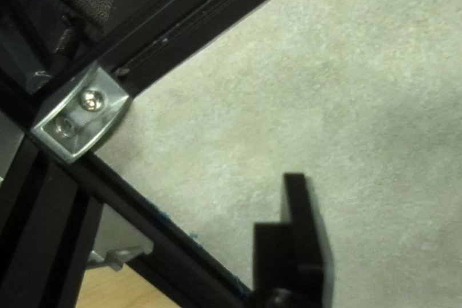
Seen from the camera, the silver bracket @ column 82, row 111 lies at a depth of 23 cm.
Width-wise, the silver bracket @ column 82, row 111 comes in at 2 cm.
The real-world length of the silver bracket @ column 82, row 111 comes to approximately 3 cm.
